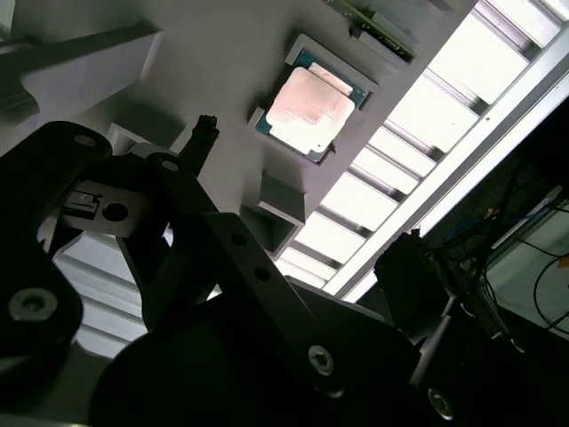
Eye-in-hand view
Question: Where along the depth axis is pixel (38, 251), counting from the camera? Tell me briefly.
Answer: Estimated at 62 mm.

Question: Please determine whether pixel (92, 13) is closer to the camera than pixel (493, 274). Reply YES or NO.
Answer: YES

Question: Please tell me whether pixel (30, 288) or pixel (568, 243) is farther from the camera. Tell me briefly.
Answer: Pixel (568, 243), by depth.

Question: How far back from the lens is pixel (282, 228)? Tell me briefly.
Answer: Roughly 246 mm from the viewpoint.

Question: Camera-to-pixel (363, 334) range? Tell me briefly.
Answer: It's roughly 84 mm from the lens.

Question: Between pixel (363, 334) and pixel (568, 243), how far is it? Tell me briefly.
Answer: Roughly 1394 mm in a straight line.

